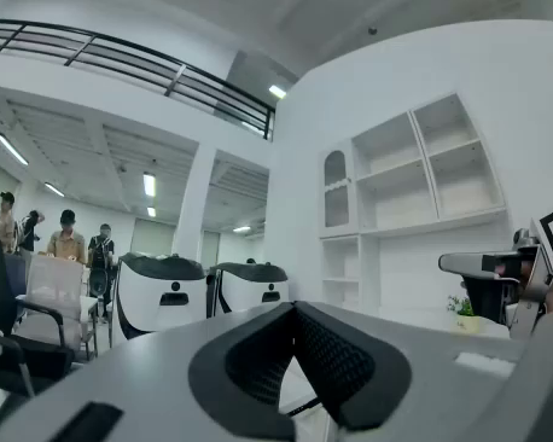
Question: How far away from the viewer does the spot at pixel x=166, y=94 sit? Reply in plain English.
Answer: From the lens, the spot at pixel x=166, y=94 is about 193 cm away.

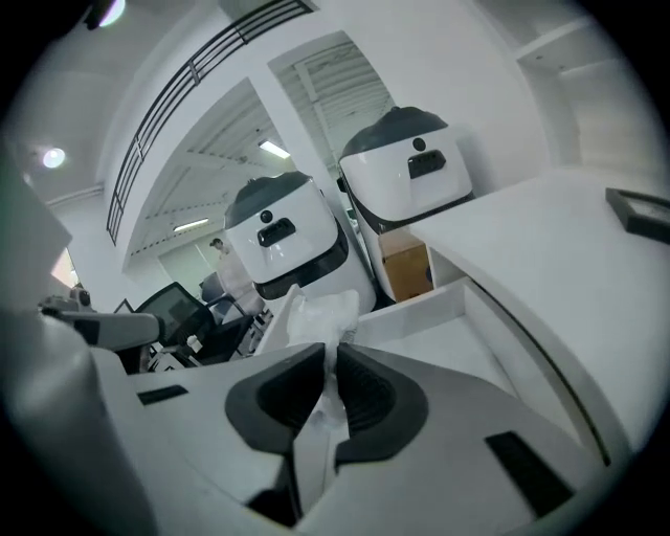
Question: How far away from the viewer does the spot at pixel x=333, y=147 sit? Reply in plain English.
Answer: From the lens, the spot at pixel x=333, y=147 is about 451 cm away.

